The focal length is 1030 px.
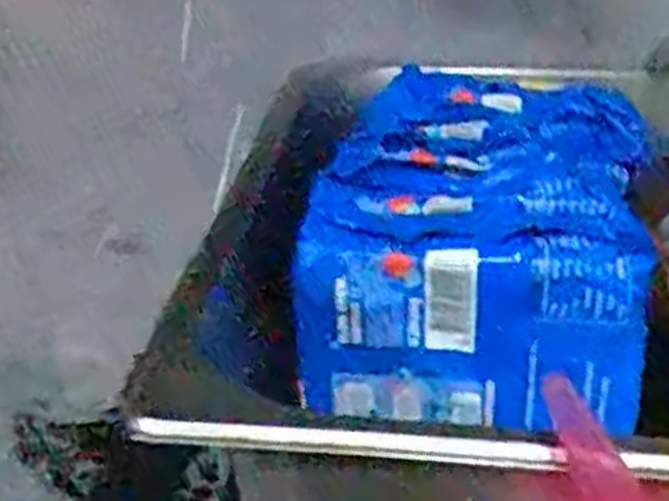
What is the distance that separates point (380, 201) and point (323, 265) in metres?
0.040

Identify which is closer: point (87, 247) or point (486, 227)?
point (486, 227)

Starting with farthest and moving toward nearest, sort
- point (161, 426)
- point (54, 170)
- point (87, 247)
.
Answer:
point (87, 247) > point (54, 170) > point (161, 426)

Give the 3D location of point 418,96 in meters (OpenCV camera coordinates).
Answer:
(0.041, -0.075, 0.504)

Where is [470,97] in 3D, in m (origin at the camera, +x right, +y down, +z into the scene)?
(0.064, -0.073, 0.493)

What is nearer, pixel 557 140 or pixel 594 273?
pixel 594 273

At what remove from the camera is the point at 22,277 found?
24.58 inches

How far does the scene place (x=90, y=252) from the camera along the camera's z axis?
0.630m

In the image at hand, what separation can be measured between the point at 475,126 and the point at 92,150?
0.209 metres

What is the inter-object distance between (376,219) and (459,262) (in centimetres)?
3.7

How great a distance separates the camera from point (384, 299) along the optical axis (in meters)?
0.381

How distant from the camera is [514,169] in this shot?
0.418m

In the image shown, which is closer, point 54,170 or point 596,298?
point 596,298

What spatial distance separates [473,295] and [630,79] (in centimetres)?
19.8

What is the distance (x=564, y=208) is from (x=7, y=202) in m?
0.321

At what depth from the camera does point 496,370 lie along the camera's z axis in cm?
38.4

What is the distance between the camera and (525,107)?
48.3cm

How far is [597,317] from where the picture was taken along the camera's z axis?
1.230 ft

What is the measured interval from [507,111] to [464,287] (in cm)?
13.8

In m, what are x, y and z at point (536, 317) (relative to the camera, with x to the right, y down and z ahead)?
(0.073, 0.024, 0.375)

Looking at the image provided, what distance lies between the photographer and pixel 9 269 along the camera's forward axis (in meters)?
0.615

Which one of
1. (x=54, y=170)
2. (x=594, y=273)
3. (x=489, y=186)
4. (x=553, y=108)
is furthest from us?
(x=54, y=170)

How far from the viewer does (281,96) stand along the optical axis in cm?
50.5
